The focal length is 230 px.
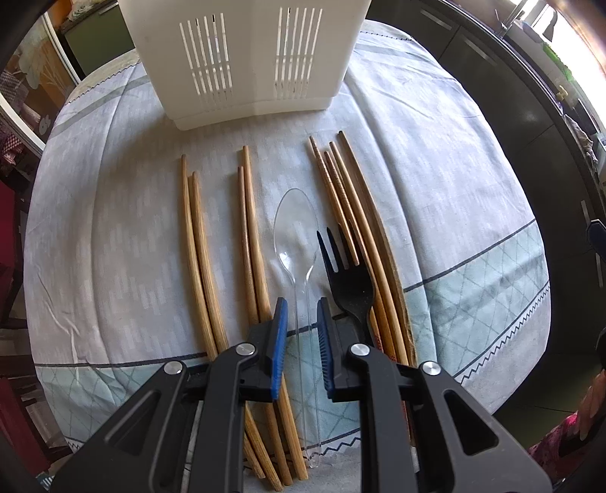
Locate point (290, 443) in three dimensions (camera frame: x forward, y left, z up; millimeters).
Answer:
(109, 7, -123)

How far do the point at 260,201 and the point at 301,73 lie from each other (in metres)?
0.095

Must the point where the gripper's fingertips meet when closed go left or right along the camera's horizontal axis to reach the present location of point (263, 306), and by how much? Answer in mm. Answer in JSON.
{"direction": "left", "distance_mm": 21}

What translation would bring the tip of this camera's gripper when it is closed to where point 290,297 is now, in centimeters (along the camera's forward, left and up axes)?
(0.6, 0.6, 0.6)

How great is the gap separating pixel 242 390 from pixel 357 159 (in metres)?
0.163

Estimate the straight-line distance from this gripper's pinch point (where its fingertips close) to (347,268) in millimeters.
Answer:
39

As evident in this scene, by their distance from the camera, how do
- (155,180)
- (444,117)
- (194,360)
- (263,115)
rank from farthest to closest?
(444,117)
(263,115)
(155,180)
(194,360)

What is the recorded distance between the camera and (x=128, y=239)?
13.2 centimetres

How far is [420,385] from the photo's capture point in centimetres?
5.8

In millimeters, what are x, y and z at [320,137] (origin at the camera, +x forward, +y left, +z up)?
(165, -15, 85)

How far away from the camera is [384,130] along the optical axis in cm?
17.4

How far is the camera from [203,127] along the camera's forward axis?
15.7 cm

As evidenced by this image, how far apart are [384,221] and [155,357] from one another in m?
0.180

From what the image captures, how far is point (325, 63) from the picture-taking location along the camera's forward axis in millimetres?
120

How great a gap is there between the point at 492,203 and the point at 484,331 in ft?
0.416

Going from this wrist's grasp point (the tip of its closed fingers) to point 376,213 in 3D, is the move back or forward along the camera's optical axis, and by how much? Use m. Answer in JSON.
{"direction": "forward", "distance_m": 0.021}

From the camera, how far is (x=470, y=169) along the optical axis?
7.11 inches

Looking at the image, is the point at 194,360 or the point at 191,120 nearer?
the point at 194,360

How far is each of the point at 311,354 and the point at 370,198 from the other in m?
0.109

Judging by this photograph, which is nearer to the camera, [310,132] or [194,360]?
[194,360]

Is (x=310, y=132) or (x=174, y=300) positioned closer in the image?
(x=174, y=300)

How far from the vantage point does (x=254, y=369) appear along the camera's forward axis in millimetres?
71

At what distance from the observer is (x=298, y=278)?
0.457ft

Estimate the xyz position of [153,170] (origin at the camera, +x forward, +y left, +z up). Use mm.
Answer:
(145, 113, 59)

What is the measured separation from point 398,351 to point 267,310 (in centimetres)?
8.8

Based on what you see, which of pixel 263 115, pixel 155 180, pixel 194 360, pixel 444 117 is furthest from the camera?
pixel 444 117

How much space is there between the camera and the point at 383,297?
0.456ft
